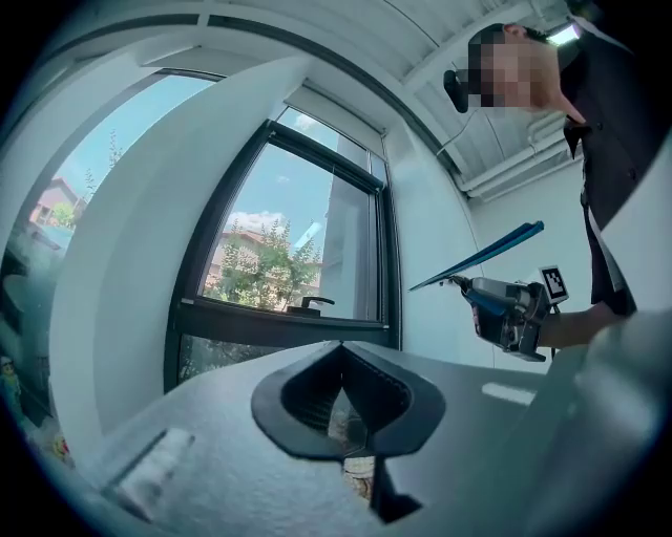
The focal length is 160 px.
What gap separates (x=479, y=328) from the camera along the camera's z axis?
21.8 centimetres

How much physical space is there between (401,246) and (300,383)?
0.758 m

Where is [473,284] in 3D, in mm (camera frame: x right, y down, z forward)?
(215, 33, 207)

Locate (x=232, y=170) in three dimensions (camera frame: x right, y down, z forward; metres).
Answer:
(-0.344, -0.308, 0.418)

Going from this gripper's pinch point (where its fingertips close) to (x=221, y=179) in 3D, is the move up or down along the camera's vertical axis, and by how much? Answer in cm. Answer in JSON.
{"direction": "up", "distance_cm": 30.6}

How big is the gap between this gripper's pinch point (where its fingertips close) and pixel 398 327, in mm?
590

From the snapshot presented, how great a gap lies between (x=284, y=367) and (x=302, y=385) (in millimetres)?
13

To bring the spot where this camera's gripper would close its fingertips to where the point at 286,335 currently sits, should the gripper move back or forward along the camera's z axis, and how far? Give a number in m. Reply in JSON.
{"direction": "forward", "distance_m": 0.320}

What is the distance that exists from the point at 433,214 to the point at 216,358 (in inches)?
37.37

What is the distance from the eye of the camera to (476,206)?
1.625 m

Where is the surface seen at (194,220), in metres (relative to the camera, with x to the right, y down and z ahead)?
(-0.351, -0.108, 0.304)

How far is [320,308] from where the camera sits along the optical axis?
0.612 meters

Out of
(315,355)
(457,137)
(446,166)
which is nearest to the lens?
(315,355)

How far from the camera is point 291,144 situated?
24.23 inches

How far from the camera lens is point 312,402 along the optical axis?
7.1cm

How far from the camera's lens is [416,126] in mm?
1069

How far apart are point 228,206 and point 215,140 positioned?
21.3cm

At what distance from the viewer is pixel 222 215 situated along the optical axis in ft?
1.289

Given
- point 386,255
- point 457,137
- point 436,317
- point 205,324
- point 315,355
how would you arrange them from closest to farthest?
point 315,355, point 205,324, point 436,317, point 386,255, point 457,137

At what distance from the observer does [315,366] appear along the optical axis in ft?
0.251

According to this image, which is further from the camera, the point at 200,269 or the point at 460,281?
the point at 200,269

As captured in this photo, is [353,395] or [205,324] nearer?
[353,395]

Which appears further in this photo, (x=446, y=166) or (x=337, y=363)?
(x=446, y=166)

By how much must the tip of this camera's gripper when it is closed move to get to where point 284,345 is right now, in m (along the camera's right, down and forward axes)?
(-0.165, 0.184, 0.309)

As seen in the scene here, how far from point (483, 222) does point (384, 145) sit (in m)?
1.572

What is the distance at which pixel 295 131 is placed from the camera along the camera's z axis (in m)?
0.596

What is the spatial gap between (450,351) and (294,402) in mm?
592
